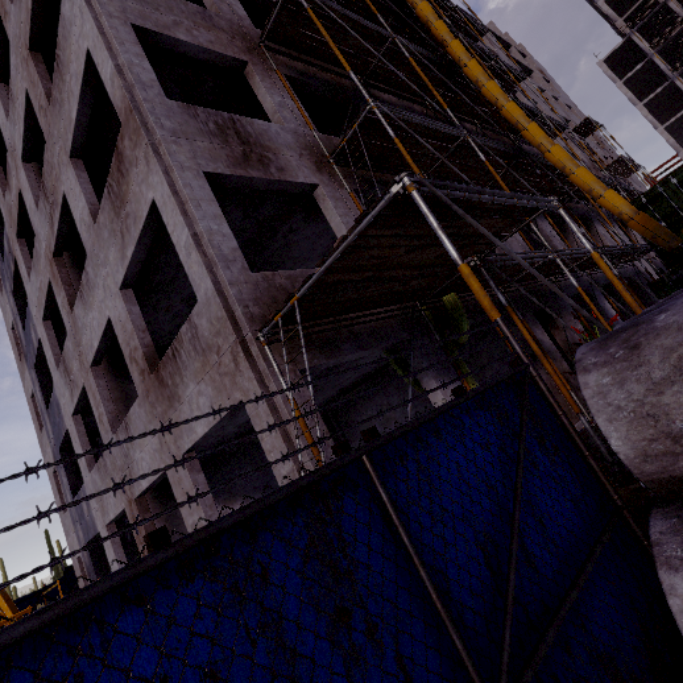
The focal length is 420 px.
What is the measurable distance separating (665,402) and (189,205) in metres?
6.54

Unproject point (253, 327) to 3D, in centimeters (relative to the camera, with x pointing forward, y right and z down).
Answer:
(624, -134, -21)

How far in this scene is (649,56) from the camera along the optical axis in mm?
54348

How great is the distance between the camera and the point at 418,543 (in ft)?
6.39

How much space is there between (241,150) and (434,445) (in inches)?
306

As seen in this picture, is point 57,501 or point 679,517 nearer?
point 679,517

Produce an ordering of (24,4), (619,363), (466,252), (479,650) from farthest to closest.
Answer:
(24,4) > (466,252) > (619,363) > (479,650)

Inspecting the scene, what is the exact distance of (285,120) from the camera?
9879mm

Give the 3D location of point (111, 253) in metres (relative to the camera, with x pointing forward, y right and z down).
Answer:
(9.10, -5.21, -1.98)

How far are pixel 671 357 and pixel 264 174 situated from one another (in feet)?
24.5

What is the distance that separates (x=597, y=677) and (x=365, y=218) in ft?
12.3

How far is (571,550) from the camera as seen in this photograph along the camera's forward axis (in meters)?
2.59

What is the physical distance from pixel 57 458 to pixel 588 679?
68.4 feet

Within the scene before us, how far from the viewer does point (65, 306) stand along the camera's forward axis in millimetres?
12582

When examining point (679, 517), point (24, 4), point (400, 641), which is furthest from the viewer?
point (24, 4)

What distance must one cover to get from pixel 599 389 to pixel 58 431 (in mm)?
19199

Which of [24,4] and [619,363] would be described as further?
[24,4]

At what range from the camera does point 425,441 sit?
2307 mm

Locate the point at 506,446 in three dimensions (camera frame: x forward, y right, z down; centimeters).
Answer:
(273, 102, 65)

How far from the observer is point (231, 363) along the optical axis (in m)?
6.35

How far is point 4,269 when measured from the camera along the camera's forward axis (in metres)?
19.3

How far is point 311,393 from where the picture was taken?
4.72 m

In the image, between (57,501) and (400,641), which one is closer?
(400,641)
